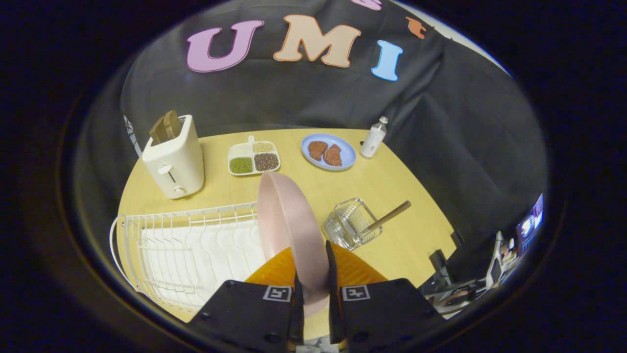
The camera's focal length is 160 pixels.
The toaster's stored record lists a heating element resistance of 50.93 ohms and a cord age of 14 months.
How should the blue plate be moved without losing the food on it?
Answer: Keep it level and move slowly.
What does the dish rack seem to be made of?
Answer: White-coated metal wire
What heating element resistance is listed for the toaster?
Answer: 50.93 ohms
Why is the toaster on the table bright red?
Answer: The toaster isn't red; it's white or cream.
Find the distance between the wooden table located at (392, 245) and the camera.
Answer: Approximately 35.9 cm.
